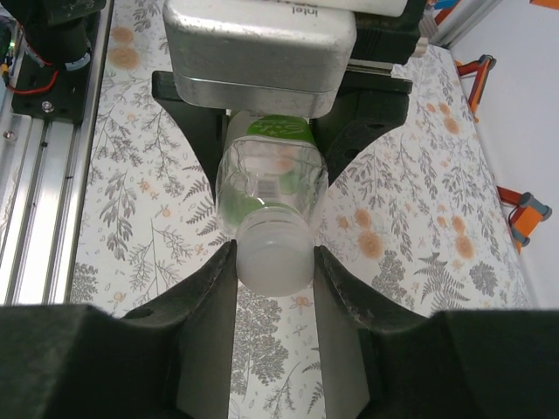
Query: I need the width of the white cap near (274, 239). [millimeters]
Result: approximately 30 mm
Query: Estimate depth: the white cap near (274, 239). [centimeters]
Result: approximately 13.3 cm
